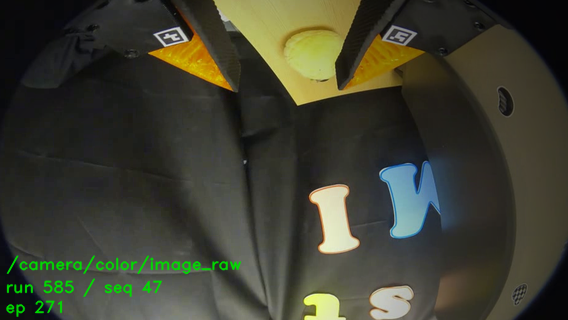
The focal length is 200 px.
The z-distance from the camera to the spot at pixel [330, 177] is 76.8 cm.
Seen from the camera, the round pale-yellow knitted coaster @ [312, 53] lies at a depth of 41.2 cm.
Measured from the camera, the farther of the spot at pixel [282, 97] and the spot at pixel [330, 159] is the spot at pixel [282, 97].
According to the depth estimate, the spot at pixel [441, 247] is 47.4 cm from the camera.
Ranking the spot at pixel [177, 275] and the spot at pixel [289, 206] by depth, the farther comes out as the spot at pixel [289, 206].
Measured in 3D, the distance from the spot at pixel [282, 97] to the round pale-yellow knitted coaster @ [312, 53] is 52.3 cm.
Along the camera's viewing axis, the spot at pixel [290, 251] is 75.3 cm out.
